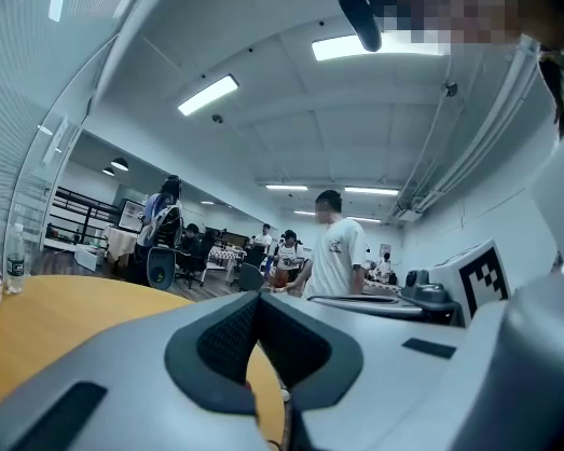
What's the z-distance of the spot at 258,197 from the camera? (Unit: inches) 257.9 inches.
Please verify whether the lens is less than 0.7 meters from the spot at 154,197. No.
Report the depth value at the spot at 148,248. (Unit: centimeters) 131.8 centimeters.
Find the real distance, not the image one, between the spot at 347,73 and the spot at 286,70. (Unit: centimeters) 96.6 centimeters.
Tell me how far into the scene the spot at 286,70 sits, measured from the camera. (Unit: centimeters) 197.6 centimeters.
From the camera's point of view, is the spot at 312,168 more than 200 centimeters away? Yes.
